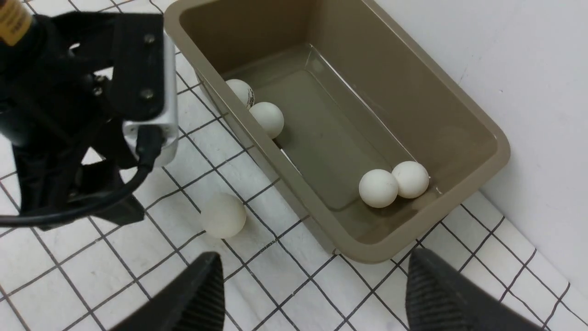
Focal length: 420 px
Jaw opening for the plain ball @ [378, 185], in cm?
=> 4
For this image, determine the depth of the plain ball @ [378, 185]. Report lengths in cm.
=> 41
